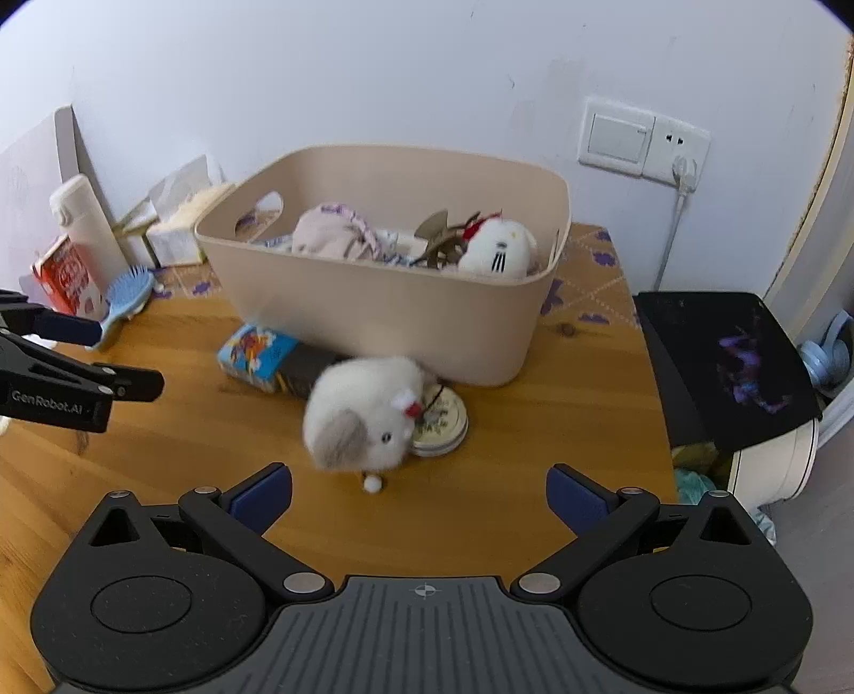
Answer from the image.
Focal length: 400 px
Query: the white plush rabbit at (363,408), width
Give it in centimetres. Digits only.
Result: 7.2
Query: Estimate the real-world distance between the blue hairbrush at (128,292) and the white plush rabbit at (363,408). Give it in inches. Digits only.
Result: 15.1
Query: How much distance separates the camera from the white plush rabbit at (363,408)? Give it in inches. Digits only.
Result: 9.2
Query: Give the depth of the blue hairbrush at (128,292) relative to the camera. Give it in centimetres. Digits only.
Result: 39.0
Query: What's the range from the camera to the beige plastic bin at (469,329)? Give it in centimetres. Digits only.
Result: 25.0
